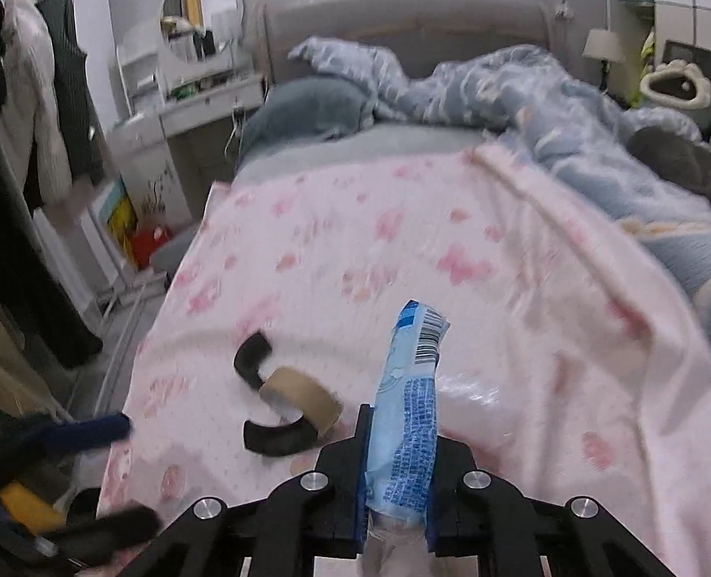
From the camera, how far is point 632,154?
517 millimetres

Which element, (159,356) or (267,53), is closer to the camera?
(159,356)

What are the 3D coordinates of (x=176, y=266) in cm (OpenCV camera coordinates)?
(-71.2, -9.8, 127.5)

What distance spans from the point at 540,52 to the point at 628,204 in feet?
4.789

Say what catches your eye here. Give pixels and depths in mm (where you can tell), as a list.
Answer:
- round mirror (200, 20)
- rumpled blue duvet (683, 210): 204 mm

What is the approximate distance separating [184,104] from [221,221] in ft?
3.850

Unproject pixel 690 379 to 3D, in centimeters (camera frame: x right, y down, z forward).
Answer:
(19.3, 4.8, 13.0)

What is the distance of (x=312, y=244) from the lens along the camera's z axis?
15.90 inches

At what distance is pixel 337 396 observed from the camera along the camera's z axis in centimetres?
23.0

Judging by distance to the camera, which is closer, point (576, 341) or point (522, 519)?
point (522, 519)

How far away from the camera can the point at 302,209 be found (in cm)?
49.6

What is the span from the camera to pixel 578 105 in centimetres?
56.7

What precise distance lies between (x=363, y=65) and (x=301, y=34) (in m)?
0.515

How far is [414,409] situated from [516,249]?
0.822 ft

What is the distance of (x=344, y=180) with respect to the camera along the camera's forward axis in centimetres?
55.7

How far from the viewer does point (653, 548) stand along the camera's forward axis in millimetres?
92

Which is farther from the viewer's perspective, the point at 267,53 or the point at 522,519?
the point at 267,53

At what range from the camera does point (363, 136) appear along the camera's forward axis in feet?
2.817
